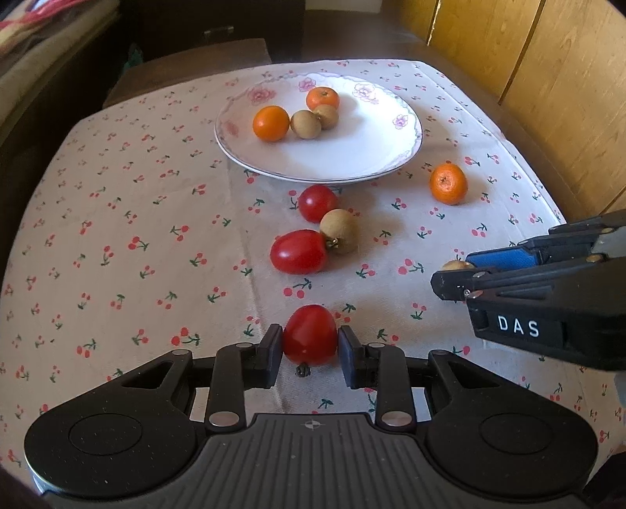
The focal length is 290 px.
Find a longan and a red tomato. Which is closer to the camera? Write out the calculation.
Longan: at (339, 230), depth ≈ 18.8 cm
Red tomato: at (310, 335), depth ≈ 14.4 cm
Depths: 14.4 < 18.8
Answer: red tomato
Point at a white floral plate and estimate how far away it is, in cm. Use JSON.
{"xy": [364, 153], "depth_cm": 25.2}
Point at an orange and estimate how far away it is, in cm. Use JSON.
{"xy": [448, 184], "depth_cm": 21.6}
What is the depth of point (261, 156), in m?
0.241
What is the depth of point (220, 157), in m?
0.254
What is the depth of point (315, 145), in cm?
25.6
